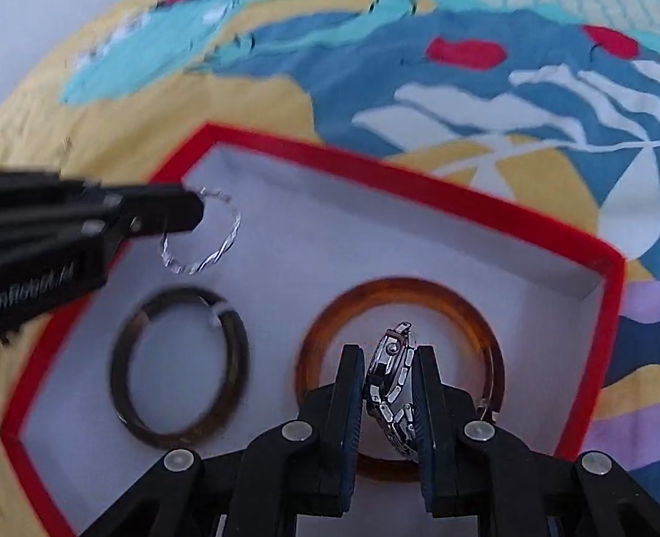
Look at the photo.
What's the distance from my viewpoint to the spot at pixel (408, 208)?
around 15.2 centimetres
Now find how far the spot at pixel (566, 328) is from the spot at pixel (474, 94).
around 15.6 centimetres
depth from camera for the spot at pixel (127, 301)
around 18.6 centimetres
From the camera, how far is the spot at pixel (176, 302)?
around 17.6 centimetres
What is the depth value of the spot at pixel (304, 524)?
around 11.7 centimetres
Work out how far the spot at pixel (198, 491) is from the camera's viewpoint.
around 6.7 centimetres
